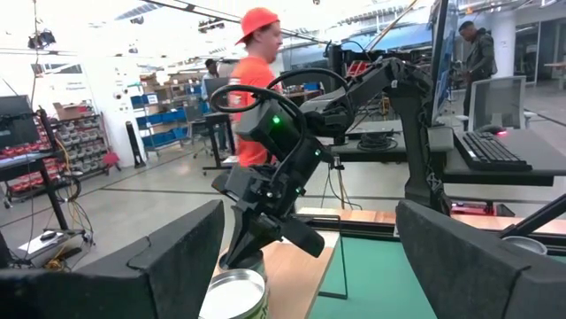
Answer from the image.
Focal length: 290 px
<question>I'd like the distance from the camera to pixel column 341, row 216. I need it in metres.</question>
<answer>approx. 0.873 m</answer>
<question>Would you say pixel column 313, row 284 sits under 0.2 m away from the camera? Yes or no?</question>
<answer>no</answer>
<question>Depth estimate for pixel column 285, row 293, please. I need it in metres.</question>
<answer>approx. 0.390 m</answer>
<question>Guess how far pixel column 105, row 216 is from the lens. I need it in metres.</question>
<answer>approx. 3.515 m</answer>
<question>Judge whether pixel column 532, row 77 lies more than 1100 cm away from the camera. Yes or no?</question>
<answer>no</answer>
